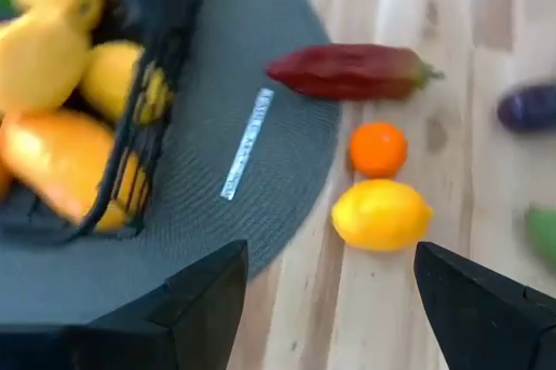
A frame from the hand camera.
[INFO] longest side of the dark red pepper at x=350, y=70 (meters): 0.141
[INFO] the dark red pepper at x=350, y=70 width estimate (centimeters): 4.1
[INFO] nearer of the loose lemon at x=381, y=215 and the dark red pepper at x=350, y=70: loose lemon
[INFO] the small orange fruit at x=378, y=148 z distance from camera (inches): 10.1
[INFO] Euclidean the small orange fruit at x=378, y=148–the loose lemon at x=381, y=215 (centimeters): 5.6
